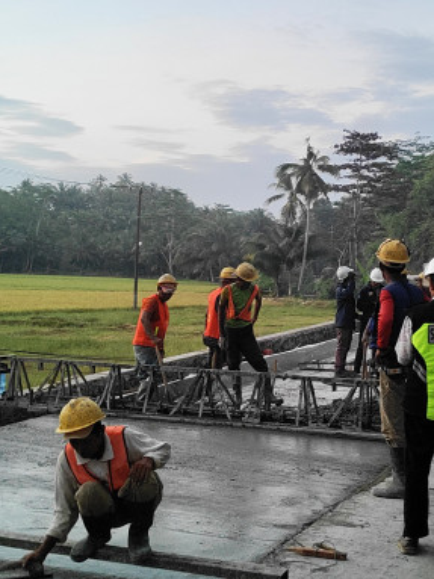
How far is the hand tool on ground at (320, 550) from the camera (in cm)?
512.9
